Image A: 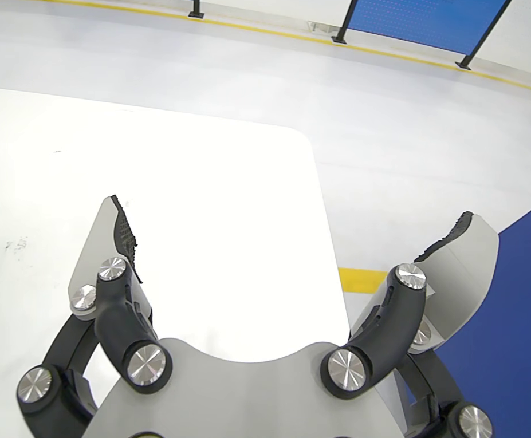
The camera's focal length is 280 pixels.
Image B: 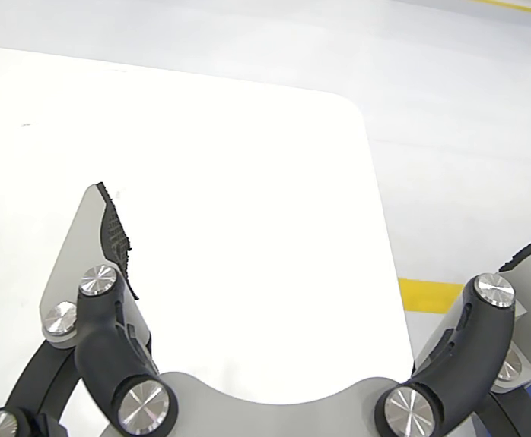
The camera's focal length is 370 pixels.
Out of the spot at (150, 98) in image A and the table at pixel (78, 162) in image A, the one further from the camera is the spot at (150, 98) in image A.
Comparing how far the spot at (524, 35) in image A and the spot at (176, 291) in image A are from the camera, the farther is the spot at (524, 35) in image A.
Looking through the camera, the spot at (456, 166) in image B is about 1.4 metres away.
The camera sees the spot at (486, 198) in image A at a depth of 1.6 metres.
